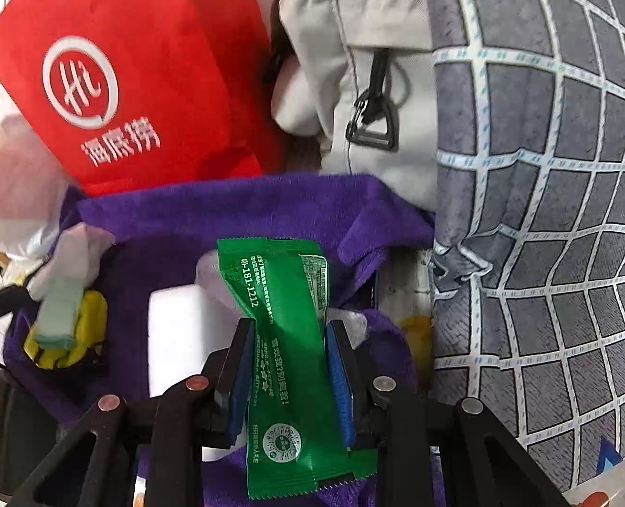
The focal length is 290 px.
The distance of the purple towel located at [209, 210] from point [260, 502] is about 20.3 cm.
Depth comparison of the purple towel located at [209, 210] and the grey pouch located at [362, 72]: the farther is the purple towel.
The white block located at [175, 334] has a depth from the camera of 11.6 cm.
